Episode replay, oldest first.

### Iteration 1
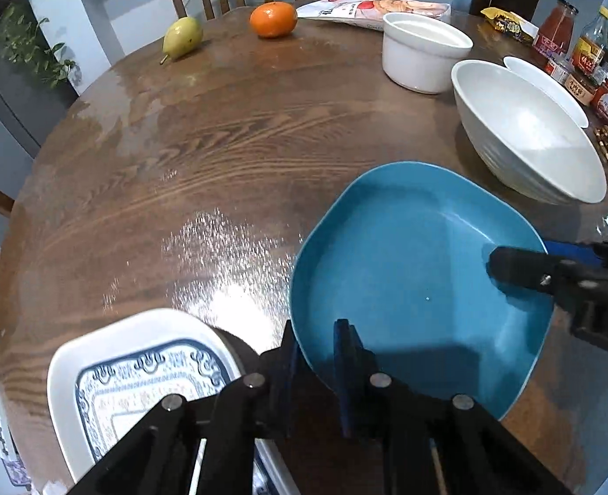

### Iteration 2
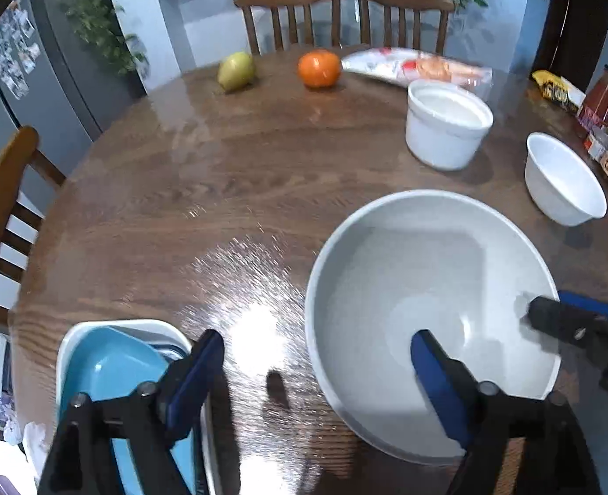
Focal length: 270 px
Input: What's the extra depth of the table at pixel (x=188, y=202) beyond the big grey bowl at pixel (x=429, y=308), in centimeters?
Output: Close to 8.1 cm.
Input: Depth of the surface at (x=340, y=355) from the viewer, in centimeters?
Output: Roughly 12.4 cm.
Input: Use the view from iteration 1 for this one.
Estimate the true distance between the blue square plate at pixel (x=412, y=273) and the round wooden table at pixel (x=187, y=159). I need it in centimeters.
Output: Roughly 17.7 cm.
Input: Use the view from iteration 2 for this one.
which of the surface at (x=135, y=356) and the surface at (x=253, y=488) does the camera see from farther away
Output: The surface at (x=135, y=356) is the farther one.
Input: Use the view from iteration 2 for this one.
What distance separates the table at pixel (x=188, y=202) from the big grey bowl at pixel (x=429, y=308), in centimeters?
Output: The distance is about 22.4 cm.
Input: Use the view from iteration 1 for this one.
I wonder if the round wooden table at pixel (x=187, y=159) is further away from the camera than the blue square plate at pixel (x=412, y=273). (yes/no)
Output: Yes
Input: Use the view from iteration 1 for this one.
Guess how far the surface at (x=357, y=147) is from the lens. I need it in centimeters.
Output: About 17.8 cm from the camera.
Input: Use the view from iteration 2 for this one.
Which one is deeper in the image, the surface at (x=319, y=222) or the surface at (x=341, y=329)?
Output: The surface at (x=319, y=222) lies farther out.
